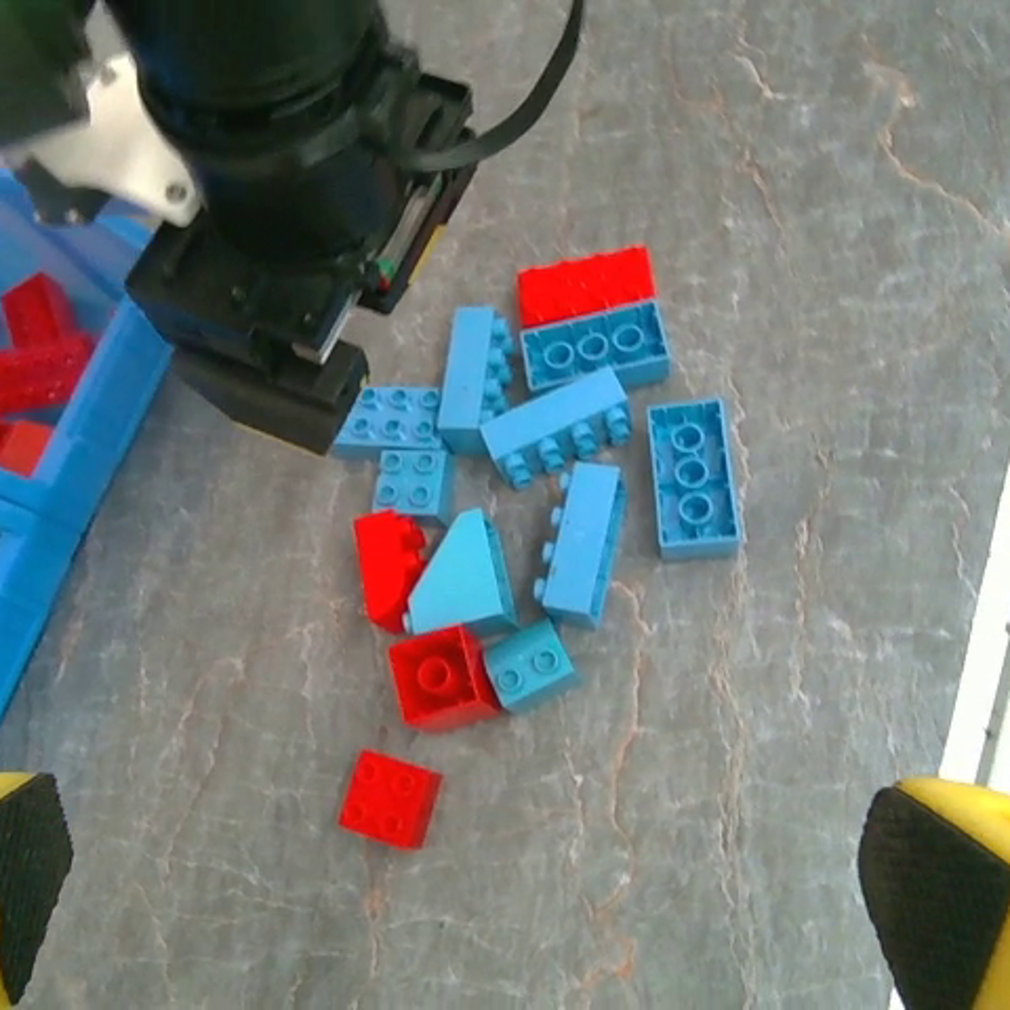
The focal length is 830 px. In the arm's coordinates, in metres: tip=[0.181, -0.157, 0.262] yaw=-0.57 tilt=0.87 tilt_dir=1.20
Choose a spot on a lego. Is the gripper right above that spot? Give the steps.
Lego: at (560, 426)
Spot straight below the gripper: (629, 841)
Error right in the image ≈ -0.013 m
Error up in the image ≈ 0.166 m
Image right, in the arm's axes = (cos(yaw), sin(yaw)) = (cos(-0.57), sin(-0.57)) = (0.842, -0.540)
Image up, in the arm's axes = (-sin(yaw), cos(yaw)) = (0.540, 0.842)
Move = error right · image right + error up · image up = -0.013 · (0.842, -0.540) + 0.166 · (0.540, 0.842) = (0.079, 0.147) m
Goal = tip + move = (0.181, -0.157) + (0.079, 0.147) = (0.260, -0.010) m
Length of the move = √(0.079² + 0.147²) = 0.167 m
Lined up (within 0.02 m)? 0.167 ≥ 0.02, so no
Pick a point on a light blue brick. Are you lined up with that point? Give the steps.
Light blue brick: at (621, 337)
Spot straight below the gripper: (629, 841)
Error right in the image ≈ 0.016 m
Error up in the image ≈ 0.214 m
Image right, in the arm's axes = (cos(yaw), sin(yaw)) = (cos(-0.57), sin(-0.57)) = (0.842, -0.540)
Image up, in the arm's axes = (-sin(yaw), cos(yaw)) = (0.540, 0.842)
Move = error right · image right + error up · image up = 0.016 · (0.842, -0.540) + 0.214 · (0.540, 0.842) = (0.129, 0.172) m
Goal = tip + move = (0.181, -0.157) + (0.129, 0.172) = (0.310, 0.015) m
Length of the move = √(0.129² + 0.172²) = 0.215 m
Lined up (within 0.02 m)? 0.215 ≥ 0.02, so no
